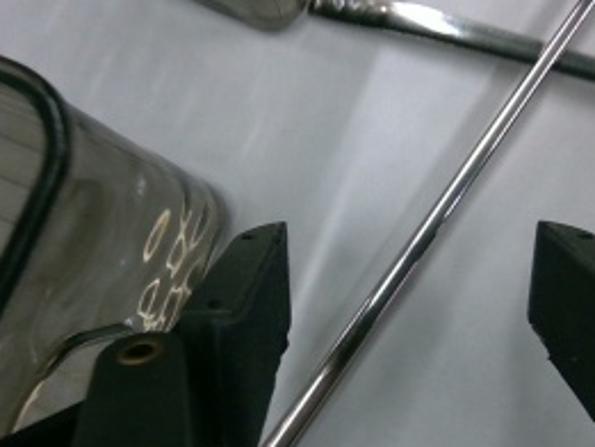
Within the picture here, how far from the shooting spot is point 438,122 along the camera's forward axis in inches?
5.23

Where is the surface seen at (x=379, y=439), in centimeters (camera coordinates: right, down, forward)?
(2.2, 5.7, 12.9)

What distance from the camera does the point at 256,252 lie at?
8.9 cm

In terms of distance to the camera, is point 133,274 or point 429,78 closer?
point 133,274

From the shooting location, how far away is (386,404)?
12.9 cm

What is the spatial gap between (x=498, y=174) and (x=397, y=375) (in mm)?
61

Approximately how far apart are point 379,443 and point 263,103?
98mm

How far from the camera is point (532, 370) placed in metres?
0.124

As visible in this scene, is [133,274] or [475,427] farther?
[475,427]

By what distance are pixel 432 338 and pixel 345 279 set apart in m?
0.028

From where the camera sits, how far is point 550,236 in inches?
3.43

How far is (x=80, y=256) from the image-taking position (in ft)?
0.253

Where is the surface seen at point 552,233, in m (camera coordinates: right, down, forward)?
(0.048, 0.002, 0.087)

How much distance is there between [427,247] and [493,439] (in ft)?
0.175

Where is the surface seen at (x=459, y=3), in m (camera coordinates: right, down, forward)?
(0.046, -0.062, 0.134)

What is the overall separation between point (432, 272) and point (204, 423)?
7.9cm

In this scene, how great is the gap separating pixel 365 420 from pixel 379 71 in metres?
0.095

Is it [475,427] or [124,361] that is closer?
[124,361]

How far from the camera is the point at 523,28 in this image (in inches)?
5.14

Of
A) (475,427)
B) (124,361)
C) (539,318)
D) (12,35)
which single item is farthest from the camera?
(12,35)

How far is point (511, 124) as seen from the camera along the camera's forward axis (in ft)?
0.425

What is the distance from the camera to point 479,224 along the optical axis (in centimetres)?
12.9

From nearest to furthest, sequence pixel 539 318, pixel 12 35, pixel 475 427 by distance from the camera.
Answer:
pixel 539 318 < pixel 475 427 < pixel 12 35
